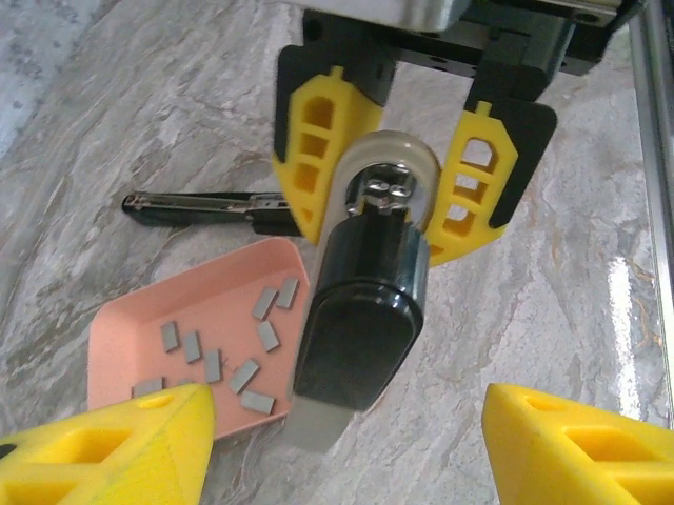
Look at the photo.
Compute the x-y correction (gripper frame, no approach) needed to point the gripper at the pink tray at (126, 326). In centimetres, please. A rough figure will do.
To center the pink tray at (126, 326) on the tool axis, the gripper moves 19 cm to the left and 14 cm down.
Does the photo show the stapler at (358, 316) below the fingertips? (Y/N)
N.
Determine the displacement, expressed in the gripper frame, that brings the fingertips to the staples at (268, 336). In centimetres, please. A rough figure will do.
The hand-frame displacement from the fingertips to the staples at (268, 336) is 6 cm to the left, 13 cm down and 20 cm forward.
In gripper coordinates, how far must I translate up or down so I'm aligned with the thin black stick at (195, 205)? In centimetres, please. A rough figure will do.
The TCP, moving up or down in the gripper frame to center on the thin black stick at (195, 205), needs to go 5 cm down.
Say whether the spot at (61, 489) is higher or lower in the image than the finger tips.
The spot at (61, 489) is lower in the image.
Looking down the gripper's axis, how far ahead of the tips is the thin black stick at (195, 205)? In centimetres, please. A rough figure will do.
Approx. 29 cm.
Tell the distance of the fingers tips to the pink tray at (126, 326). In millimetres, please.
I estimate 324 mm.
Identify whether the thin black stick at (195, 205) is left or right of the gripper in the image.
Easy: left.
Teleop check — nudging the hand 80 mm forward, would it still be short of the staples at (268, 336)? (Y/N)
Y.
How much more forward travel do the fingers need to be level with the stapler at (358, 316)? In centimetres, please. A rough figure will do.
About 1 cm.
